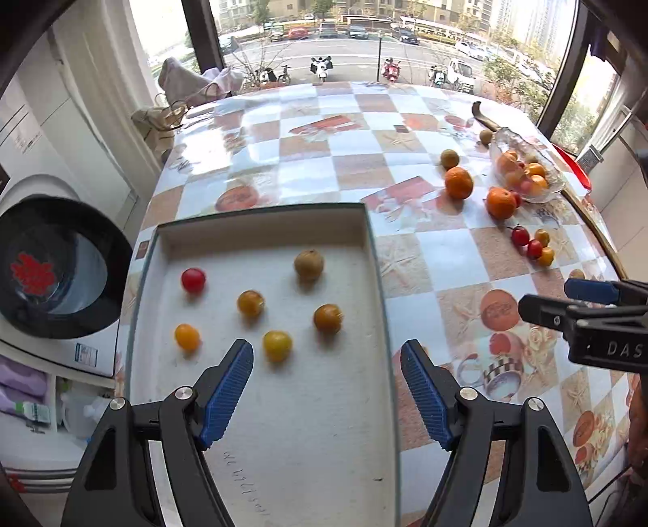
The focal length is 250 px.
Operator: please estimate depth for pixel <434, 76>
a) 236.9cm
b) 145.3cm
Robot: a
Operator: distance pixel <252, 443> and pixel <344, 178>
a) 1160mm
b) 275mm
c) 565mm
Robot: b
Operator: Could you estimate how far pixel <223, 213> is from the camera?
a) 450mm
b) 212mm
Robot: b
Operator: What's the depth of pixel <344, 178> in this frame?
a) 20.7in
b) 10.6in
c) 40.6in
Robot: b
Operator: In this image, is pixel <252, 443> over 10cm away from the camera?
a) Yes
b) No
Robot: a
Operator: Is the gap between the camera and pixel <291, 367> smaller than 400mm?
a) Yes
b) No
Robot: a
